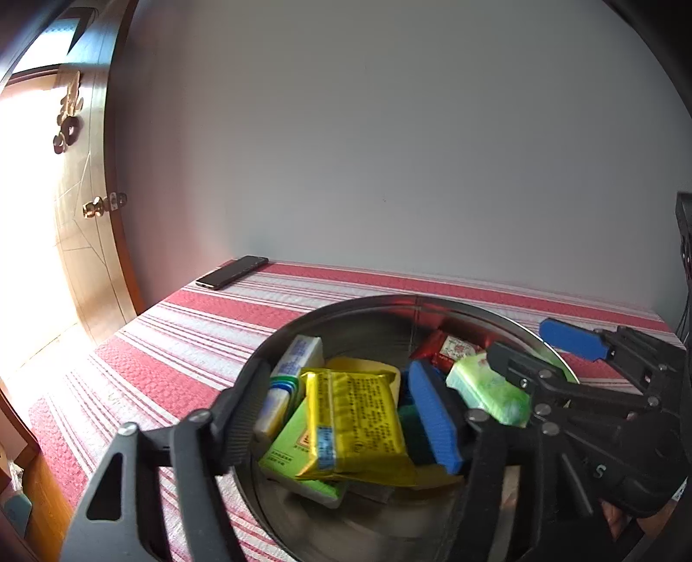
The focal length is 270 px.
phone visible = yep
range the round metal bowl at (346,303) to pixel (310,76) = 433 mm
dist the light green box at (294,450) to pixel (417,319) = 193 mm
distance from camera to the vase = not in this picture
